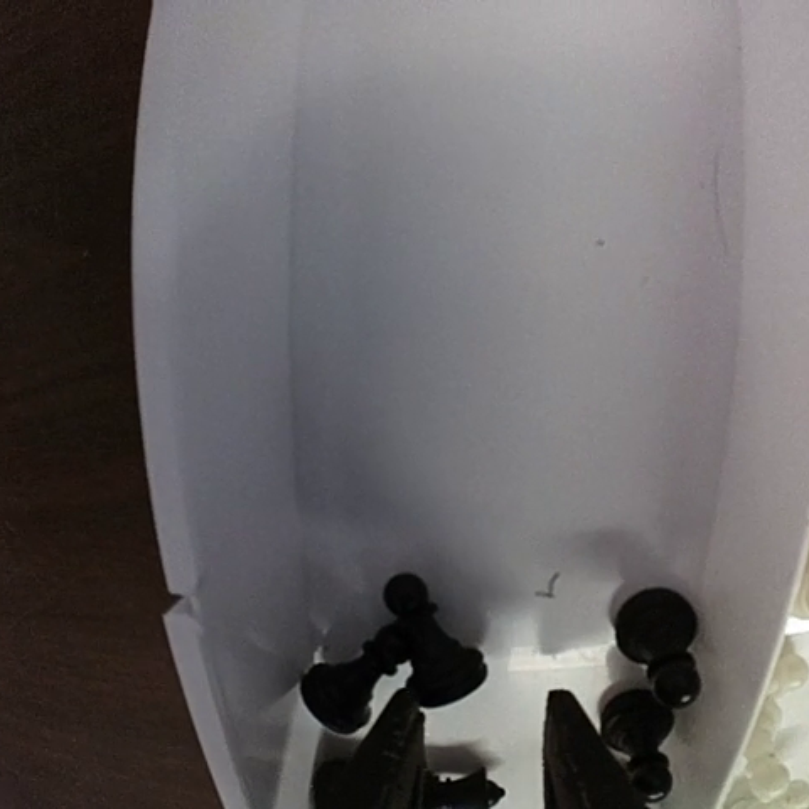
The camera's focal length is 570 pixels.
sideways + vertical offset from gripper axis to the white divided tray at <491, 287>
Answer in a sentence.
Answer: Lining the jaws up with the white divided tray at <491, 287> requires a translation of 0.001 m to the right and 0.069 m up.
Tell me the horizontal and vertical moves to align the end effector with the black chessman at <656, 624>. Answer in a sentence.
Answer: In the plane at right angles to the fingers, the tool must move to align with the black chessman at <656, 624> by 0.031 m to the right and 0.014 m up.
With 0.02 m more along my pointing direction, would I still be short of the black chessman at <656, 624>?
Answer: no
